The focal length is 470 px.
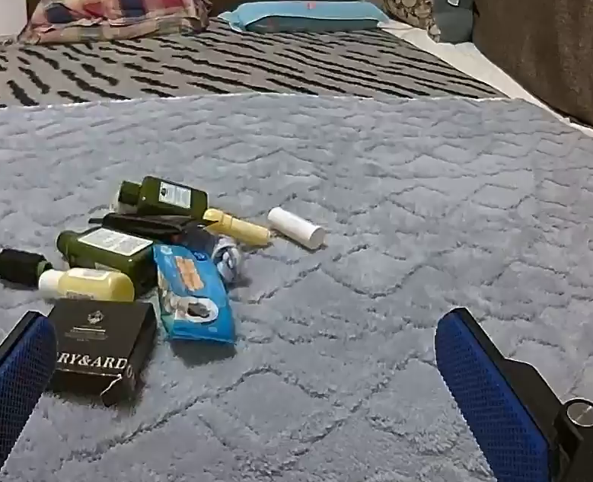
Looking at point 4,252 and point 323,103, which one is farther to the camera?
point 323,103

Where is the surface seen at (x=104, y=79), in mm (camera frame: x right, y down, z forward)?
(-433, -363, 958)

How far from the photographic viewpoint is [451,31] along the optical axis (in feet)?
4.642

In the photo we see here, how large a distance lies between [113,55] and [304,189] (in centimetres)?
98.8

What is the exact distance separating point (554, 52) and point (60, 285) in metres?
1.093

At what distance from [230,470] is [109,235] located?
216 mm

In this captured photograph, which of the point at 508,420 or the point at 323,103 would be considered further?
the point at 323,103

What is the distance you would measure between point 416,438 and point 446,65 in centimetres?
112.2

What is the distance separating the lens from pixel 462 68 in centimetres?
116.0

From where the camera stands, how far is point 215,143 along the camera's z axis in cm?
59.4

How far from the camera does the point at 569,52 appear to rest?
0.872 meters

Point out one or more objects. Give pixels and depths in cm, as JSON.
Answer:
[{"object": "black box", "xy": [103, 353], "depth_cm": 25.0}, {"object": "yellow bottle", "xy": [87, 285], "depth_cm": 30.3}, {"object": "grey plush blanket", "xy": [396, 372], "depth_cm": 28.7}, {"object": "striped cover", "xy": [205, 75], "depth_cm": 94.5}]

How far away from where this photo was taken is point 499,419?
83 millimetres

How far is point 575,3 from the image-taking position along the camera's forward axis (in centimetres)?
83.0

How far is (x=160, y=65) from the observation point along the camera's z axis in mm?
1049

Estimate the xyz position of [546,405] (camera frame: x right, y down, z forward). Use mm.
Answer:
(49, 32, 77)

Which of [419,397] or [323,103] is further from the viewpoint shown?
[323,103]

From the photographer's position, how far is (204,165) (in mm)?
538
